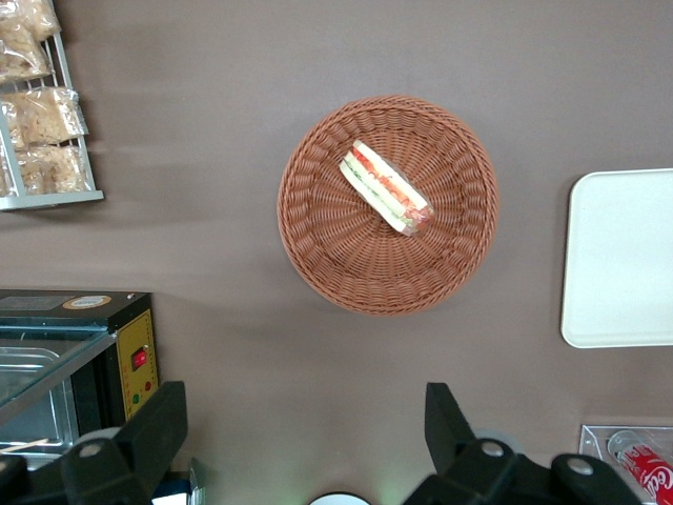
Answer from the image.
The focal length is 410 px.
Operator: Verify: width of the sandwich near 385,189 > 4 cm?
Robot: yes
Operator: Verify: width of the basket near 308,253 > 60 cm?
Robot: no
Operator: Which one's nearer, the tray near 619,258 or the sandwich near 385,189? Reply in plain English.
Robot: Of the tray near 619,258 and the sandwich near 385,189, nearest the camera position is the sandwich.
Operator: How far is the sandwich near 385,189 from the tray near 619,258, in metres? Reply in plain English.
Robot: The 3D distance between the sandwich near 385,189 and the tray near 619,258 comes to 0.382 m.
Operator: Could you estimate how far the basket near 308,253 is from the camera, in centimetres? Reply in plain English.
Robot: The depth of the basket near 308,253 is 58.3 cm.
